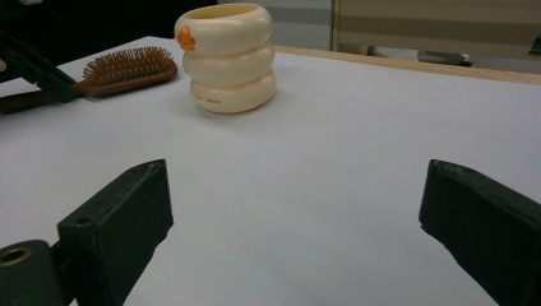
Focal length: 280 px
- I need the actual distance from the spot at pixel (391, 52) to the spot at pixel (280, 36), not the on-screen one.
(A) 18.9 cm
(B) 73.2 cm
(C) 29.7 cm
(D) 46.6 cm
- (B) 73.2 cm
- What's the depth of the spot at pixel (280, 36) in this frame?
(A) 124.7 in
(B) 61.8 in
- (B) 61.8 in
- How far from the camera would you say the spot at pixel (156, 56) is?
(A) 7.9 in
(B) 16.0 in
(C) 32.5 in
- (B) 16.0 in
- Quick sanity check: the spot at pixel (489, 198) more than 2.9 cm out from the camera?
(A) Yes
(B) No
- (A) Yes
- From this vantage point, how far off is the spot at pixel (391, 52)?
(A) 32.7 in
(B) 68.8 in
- (B) 68.8 in
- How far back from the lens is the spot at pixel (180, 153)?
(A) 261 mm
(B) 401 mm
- (A) 261 mm
